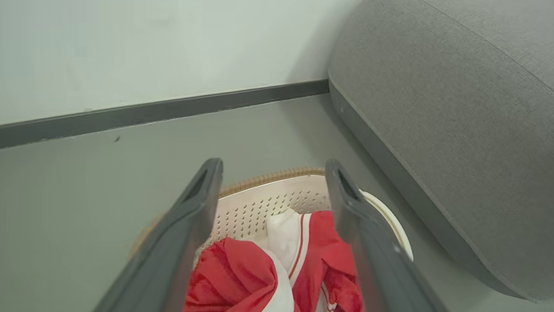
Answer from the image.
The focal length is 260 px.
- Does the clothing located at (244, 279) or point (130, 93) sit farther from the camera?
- point (130, 93)
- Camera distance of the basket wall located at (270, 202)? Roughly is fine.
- 39cm
